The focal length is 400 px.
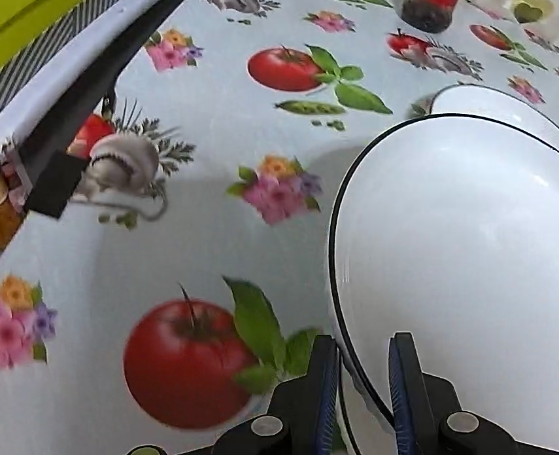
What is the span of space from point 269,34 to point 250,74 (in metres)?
0.076

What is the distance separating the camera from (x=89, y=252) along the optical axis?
0.214 m

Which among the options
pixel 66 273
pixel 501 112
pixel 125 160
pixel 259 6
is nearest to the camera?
pixel 66 273

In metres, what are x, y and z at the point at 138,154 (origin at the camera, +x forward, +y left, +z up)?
(0.258, 0.097, 0.049)

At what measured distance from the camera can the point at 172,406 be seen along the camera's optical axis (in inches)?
6.87

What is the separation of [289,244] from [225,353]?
7.4 cm

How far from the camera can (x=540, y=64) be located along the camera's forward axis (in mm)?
464

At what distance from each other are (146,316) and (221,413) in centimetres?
6.2

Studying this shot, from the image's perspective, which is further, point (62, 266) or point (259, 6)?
point (259, 6)

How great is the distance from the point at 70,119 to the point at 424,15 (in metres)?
0.411

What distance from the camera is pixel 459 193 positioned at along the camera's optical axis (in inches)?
6.77

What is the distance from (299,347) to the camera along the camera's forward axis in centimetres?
19.9

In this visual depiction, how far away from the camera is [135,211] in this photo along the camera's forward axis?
0.763ft

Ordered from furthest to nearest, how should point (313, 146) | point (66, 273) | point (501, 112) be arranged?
point (501, 112) > point (313, 146) > point (66, 273)

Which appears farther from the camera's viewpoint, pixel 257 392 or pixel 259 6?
pixel 259 6

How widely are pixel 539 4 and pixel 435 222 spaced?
1.940 feet

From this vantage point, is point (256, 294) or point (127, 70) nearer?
point (256, 294)

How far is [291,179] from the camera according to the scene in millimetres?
261

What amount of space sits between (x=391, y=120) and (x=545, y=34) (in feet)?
1.602

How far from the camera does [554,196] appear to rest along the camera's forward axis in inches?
6.85

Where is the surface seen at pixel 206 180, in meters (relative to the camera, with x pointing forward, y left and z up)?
(0.252, 0.047, 0.030)

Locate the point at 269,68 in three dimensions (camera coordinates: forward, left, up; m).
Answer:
(0.330, 0.013, 0.137)

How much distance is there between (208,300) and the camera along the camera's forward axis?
208 mm
